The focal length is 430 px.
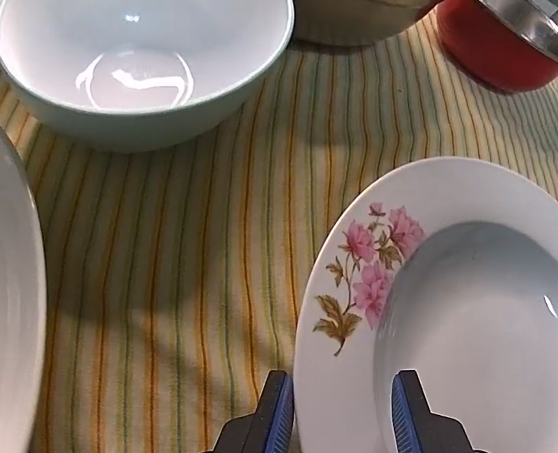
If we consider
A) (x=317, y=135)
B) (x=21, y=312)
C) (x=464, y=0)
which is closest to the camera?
(x=21, y=312)

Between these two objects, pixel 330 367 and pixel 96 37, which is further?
pixel 96 37

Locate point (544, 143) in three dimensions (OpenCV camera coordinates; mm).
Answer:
(194, -67, 269)

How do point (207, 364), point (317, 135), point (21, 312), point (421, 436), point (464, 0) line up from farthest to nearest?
point (464, 0)
point (317, 135)
point (207, 364)
point (21, 312)
point (421, 436)

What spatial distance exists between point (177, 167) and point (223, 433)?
111 millimetres

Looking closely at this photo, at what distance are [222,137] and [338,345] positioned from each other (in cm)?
10.3

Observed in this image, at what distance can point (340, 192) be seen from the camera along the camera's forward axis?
0.613 ft

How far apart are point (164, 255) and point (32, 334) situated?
2.36 inches

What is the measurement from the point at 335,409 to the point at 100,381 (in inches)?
3.09

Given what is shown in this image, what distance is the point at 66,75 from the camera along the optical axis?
0.144 metres

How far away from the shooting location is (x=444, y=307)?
164 mm

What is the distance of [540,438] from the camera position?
15.1 centimetres

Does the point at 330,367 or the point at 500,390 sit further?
the point at 500,390

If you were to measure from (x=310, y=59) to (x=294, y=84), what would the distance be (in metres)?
0.024

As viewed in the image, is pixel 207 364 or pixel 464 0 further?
pixel 464 0

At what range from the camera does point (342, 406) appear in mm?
119

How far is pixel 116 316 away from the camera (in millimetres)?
138

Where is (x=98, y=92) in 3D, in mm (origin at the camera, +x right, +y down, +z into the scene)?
(-76, -56, 159)

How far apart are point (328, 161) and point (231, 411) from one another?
0.115m

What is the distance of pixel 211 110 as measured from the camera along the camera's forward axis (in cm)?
12.8

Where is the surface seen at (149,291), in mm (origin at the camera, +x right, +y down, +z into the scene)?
(-46, 22, 145)

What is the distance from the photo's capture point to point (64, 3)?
0.139 meters

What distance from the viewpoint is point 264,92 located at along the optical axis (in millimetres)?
200
